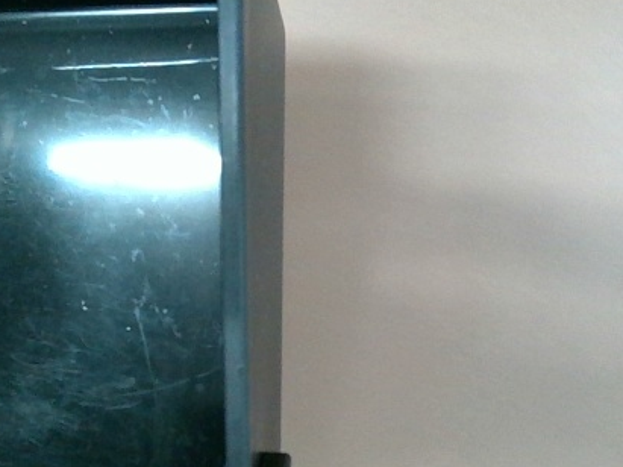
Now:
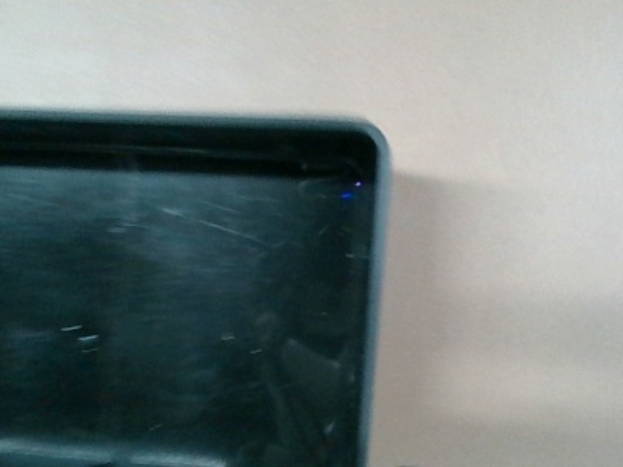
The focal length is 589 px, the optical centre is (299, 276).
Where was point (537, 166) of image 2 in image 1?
out of view
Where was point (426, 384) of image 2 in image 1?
out of view
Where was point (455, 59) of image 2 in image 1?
out of view
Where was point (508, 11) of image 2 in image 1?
out of view
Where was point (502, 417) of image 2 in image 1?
out of view
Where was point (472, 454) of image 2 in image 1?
out of view
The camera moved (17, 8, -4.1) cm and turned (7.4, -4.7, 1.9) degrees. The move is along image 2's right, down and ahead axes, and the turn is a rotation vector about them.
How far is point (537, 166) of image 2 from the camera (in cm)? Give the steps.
Match in image 1: out of view, so can't triangulate
Estimated depth ≈ 30.0 cm
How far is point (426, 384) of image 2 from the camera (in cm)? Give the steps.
Match in image 1: out of view, so can't triangulate
Estimated depth ≈ 32.4 cm
